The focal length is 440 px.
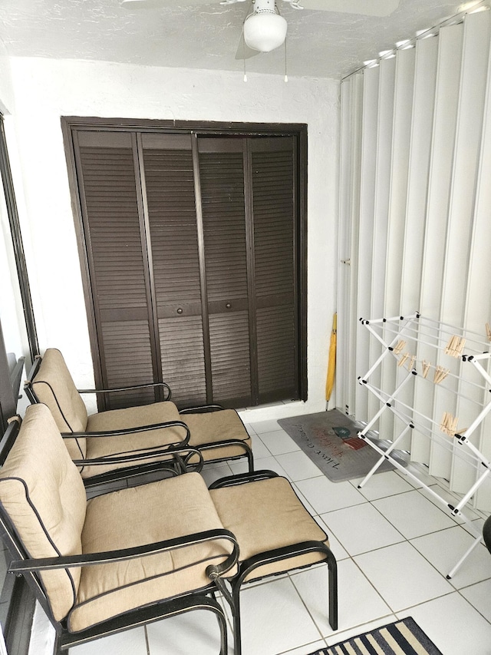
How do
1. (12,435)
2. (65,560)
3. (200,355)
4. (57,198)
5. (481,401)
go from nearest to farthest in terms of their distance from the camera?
(65,560) → (12,435) → (481,401) → (57,198) → (200,355)

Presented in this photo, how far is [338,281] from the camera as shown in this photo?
3.64 m

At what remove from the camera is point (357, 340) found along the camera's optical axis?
3445 mm

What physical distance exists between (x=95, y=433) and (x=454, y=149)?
2.45 m

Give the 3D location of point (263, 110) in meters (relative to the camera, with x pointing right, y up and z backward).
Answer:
(0.13, 1.57, -3.16)

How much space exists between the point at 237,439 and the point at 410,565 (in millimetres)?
1101

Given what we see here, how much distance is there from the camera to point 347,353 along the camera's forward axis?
3.63m

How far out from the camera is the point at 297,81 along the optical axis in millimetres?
3197

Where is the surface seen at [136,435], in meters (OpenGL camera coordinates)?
(-0.64, -0.64, -2.58)

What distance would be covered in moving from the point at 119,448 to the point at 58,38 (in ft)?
7.49

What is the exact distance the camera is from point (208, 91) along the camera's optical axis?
9.87ft

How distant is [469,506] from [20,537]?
235 cm

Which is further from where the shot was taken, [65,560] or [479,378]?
[479,378]

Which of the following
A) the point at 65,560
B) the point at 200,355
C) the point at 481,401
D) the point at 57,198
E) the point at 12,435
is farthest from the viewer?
the point at 200,355

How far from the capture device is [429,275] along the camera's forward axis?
2.63m

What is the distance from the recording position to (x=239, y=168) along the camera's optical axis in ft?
10.6

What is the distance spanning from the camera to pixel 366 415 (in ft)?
11.4

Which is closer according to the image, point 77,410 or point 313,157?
point 77,410

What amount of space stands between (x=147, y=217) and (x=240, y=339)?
3.83ft

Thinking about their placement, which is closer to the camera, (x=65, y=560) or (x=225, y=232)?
(x=65, y=560)

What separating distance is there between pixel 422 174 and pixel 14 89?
2.54 metres

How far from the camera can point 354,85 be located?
3.13 m

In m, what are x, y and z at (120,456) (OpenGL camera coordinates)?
(-0.68, -0.69, -2.35)
